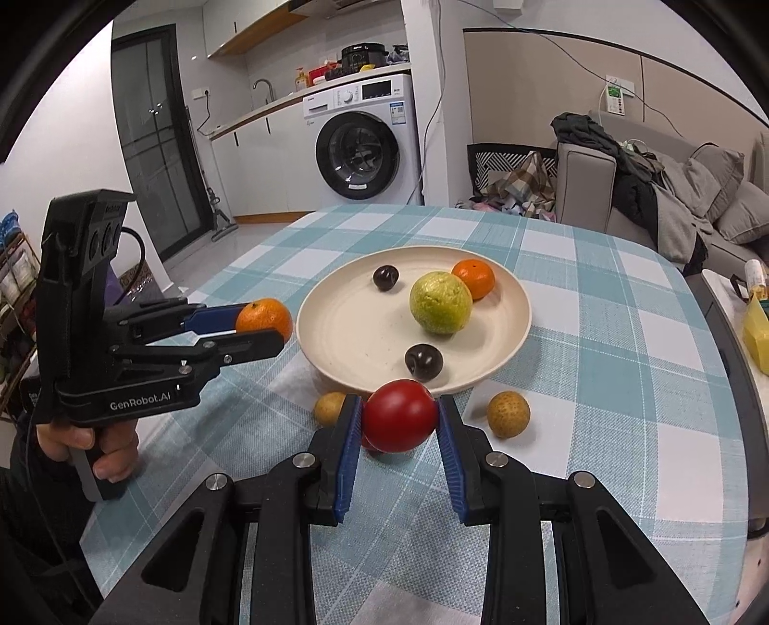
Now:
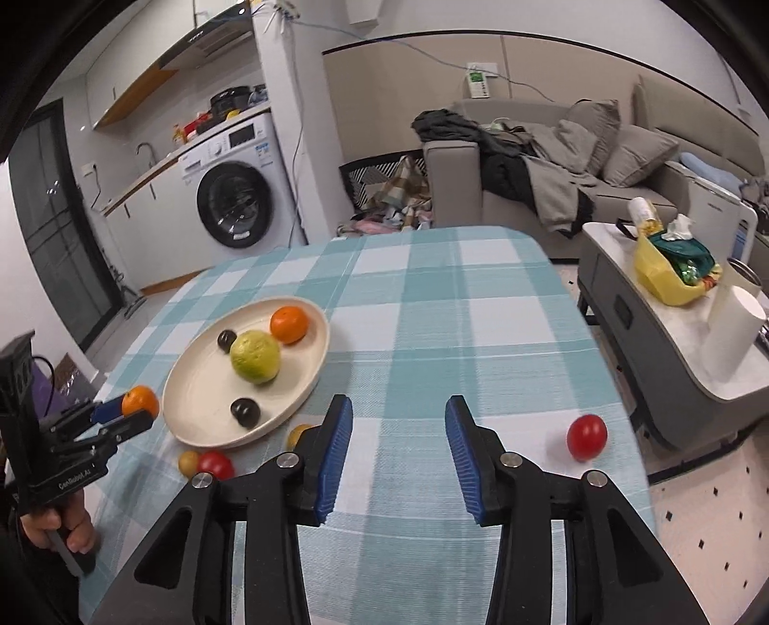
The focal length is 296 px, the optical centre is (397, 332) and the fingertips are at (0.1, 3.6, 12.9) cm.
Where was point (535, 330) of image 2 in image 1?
[690, 356]
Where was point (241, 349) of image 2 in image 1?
[434, 289]
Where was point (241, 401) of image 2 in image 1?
[424, 347]
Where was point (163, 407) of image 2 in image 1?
[297, 332]
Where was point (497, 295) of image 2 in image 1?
[659, 313]
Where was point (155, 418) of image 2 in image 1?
[284, 343]
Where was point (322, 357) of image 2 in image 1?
[528, 323]
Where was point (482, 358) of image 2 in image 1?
[654, 368]
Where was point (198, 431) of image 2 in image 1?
[345, 371]
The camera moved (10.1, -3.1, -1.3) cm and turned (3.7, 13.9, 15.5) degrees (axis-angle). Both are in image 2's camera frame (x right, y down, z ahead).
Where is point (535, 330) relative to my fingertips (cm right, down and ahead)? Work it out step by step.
In image 1: (690, 356)
Lens distortion: too large to triangulate
Depth ≈ 25.0 cm
Right of the camera ≈ 12.6 cm
Down from the camera ≈ -0.2 cm
From the fingertips = (right, down, depth) - fingertips = (12.6, -0.2, 25.0) - (0.1, 3.6, 12.9) = (12.5, -3.8, 12.1) cm
Would the fingertips close on that exact spot? no
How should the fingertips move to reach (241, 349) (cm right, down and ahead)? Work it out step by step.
In image 1: (434, 289)
Lens distortion: too large to triangulate
Depth ≈ 22.4 cm
Right of the camera ≈ -13.2 cm
Down from the camera ≈ 1.5 cm
From the fingertips = (right, down, depth) - fingertips = (-13.2, 1.5, 22.4) - (0.1, 3.6, 12.9) = (-13.3, -2.1, 9.5) cm
Would the fingertips close on that exact spot? no
